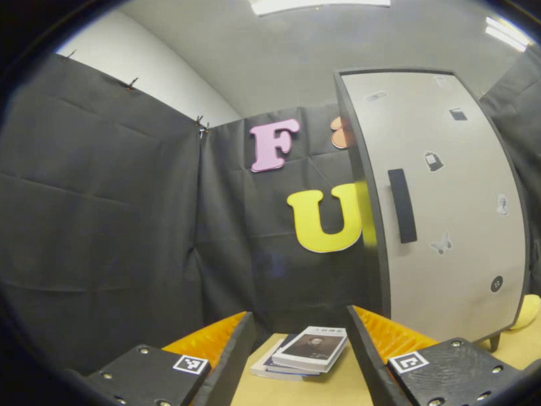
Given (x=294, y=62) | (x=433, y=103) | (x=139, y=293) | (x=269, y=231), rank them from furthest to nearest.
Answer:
(x=294, y=62) > (x=269, y=231) > (x=139, y=293) > (x=433, y=103)

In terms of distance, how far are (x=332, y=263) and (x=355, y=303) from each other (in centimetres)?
25.3

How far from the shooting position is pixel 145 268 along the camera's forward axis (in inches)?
29.91

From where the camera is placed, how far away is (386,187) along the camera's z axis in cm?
34.3

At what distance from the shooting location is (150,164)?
930mm

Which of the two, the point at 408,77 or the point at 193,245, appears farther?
the point at 193,245

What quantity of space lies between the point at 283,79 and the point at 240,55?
2.262 feet

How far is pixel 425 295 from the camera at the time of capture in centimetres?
26.2

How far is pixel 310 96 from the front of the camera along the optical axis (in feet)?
8.657

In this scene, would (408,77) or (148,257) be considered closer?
(408,77)

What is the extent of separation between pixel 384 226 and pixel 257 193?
0.843 metres

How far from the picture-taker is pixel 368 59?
1753 millimetres

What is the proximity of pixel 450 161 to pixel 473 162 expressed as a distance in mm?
61

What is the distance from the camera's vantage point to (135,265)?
71.7 centimetres

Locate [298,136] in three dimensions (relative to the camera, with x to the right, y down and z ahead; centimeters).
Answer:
(15.7, -44.2, 117.0)

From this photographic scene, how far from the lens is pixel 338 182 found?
995mm

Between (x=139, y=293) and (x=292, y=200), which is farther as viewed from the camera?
(x=292, y=200)

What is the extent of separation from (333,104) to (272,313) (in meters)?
1.432

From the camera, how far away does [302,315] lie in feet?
2.939

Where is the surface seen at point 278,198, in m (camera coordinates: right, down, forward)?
(0.040, -0.025, 1.081)

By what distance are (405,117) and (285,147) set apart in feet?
2.755

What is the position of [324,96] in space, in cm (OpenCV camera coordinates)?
(71.6, -174.8, 262.4)

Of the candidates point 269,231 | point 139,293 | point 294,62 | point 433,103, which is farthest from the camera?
point 294,62
